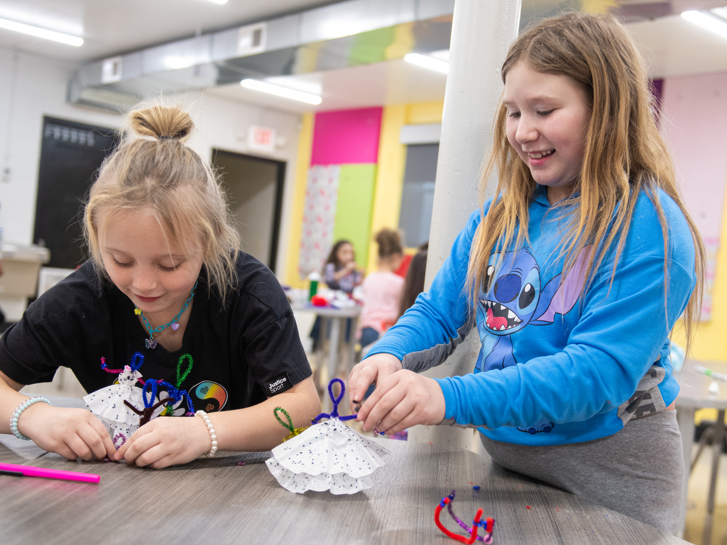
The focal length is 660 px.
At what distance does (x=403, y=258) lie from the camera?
5792 millimetres

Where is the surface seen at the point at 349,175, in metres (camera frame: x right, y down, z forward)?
(-0.18, -1.19, 8.07)

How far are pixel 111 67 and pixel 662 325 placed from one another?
6.95 m

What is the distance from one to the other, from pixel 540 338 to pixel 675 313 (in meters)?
0.17

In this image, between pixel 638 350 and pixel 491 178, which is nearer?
pixel 638 350

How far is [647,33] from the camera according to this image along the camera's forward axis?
4.63 m

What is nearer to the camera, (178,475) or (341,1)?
(178,475)

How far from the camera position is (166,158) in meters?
1.03

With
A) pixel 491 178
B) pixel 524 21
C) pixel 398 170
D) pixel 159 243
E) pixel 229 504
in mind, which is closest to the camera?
pixel 229 504

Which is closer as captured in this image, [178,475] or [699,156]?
[178,475]

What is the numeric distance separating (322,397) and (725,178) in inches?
136

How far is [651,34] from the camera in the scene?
464 cm

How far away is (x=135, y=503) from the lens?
28.8 inches

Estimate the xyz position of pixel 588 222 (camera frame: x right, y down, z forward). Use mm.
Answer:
(310, -69, 917)

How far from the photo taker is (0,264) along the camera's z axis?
4.68 metres

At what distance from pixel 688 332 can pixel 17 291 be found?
21.5ft

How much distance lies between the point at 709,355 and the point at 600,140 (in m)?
4.70

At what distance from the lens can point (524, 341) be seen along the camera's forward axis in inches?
37.1

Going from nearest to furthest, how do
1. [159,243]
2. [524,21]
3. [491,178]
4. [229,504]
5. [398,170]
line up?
[229,504]
[159,243]
[491,178]
[524,21]
[398,170]

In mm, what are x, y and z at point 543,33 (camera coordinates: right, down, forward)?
(261, -347, 966)

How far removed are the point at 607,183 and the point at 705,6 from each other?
3.14 m

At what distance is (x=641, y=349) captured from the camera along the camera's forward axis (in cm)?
83

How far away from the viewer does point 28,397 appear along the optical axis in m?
1.00
